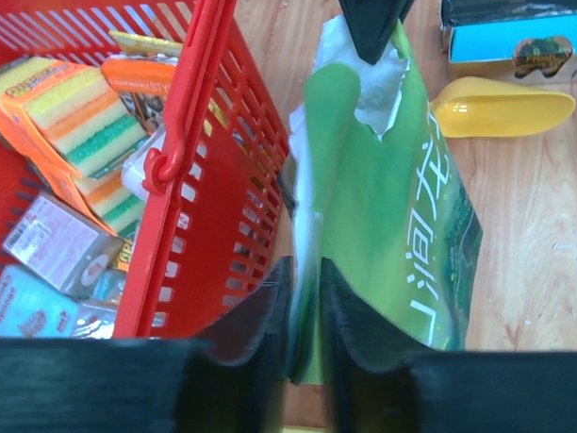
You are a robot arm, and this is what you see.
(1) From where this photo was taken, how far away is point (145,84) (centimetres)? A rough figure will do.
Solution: About 36 cm
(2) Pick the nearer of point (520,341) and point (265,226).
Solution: Point (520,341)
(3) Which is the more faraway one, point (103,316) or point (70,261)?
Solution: Point (70,261)
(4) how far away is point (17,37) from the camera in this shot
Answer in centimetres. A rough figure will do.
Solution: About 39 cm
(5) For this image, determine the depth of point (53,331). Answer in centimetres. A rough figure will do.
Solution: About 39 cm
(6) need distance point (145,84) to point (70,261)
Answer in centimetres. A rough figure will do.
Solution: About 18 cm
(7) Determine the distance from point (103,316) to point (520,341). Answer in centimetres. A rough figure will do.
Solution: About 35 cm
